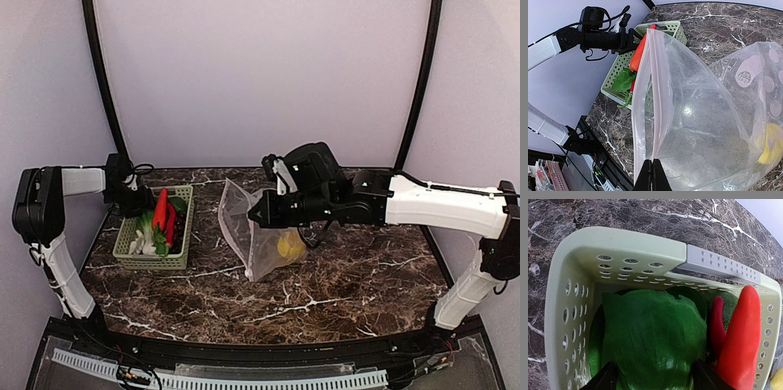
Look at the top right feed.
### How much distance separates the camera from pixel x=618, y=7? Give it in cm. Return JSON.
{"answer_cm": 57.2}

### What's the 3D distance pixel x=749, y=43 to pixel x=736, y=158? Give it in cm. Return JSON.
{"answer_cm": 30.8}

### Give the depth of pixel x=764, y=36 relative to the camera. Give it in cm. Return JSON.
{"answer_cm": 27.5}

### What's the range from the camera to pixel x=565, y=84? Give it in cm. Return JSON.
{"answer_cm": 52.8}

### What depth does the camera see pixel x=534, y=121 at? Give it in cm. Return JSON.
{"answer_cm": 28.8}

### How far is pixel x=749, y=43 from me, looking through this camera? Give it in cm. Return JSON.
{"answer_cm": 30.0}

### How far back from the lens is pixel x=701, y=29? Give it in cm. Return JSON.
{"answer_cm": 41.1}

